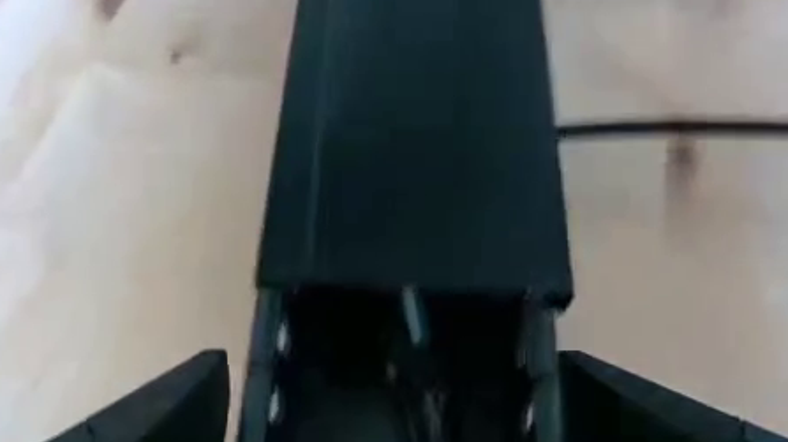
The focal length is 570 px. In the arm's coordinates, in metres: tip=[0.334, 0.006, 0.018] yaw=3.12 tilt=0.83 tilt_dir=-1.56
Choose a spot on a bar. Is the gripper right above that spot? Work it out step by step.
Bar: at (411, 221)
Where the gripper would land: (398, 378)
Gap right in the picture ≈ 0.002 m
Gap up in the picture ≈ 0.019 m
Picture right, in the arm's axes = (cos(yaw), sin(yaw)) = (cos(3.12), sin(3.12)) = (-1.000, 0.022)
Picture up, in the arm's axes = (-sin(yaw), cos(yaw)) = (-0.022, -1.000)
Move = gap right * picture right + gap up * picture up = 0.002 * (-1.000, 0.022) + 0.019 * (-0.022, -1.000) = (-0.002, -0.019) m
Target = tip + move = (0.334, 0.006) + (-0.002, -0.019) = (0.332, -0.013) m
Length of the move = sqrt((-0.002)^2 + (-0.019)^2) = 0.019 m
Lined up (within 0.02 m)? 0.019 < 0.02, so yes
